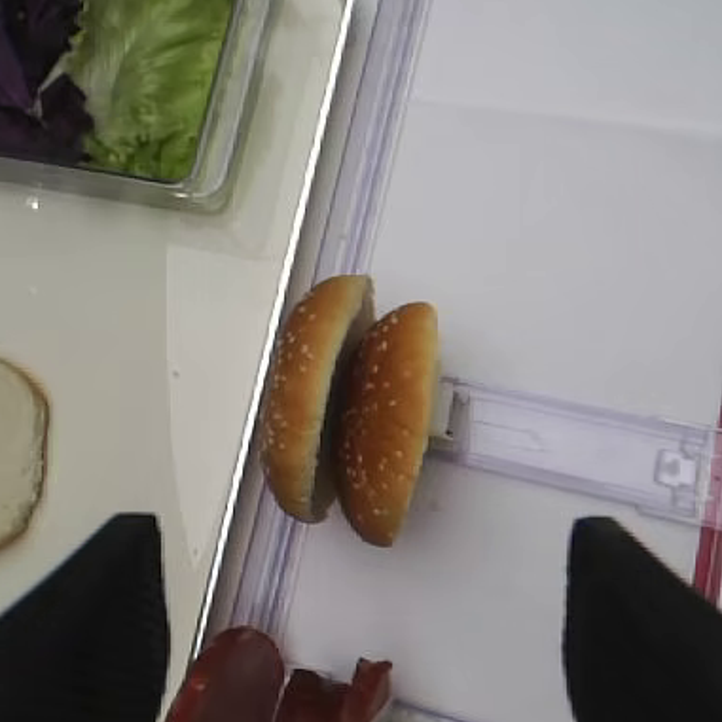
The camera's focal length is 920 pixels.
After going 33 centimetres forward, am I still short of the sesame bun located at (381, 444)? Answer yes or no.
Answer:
No.
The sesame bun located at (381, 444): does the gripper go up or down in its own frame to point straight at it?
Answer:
Down.
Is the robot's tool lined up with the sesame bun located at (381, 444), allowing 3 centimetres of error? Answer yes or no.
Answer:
No.
